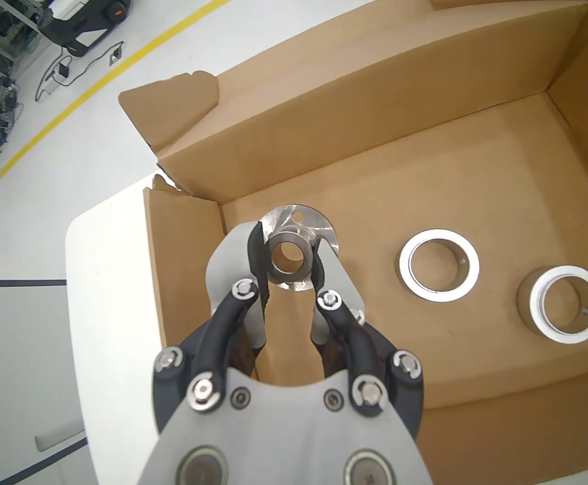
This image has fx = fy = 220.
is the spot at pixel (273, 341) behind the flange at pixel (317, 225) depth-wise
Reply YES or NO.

YES

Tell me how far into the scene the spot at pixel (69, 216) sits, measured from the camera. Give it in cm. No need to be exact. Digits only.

133

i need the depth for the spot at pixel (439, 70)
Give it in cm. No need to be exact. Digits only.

13

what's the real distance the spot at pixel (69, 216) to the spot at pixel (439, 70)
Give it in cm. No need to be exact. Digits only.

192

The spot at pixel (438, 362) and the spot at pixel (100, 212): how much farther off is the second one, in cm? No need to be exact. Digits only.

12

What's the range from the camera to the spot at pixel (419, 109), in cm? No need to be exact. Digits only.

15

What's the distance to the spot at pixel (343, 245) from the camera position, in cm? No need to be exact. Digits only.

18

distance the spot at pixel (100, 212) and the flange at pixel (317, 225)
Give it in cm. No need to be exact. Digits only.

29

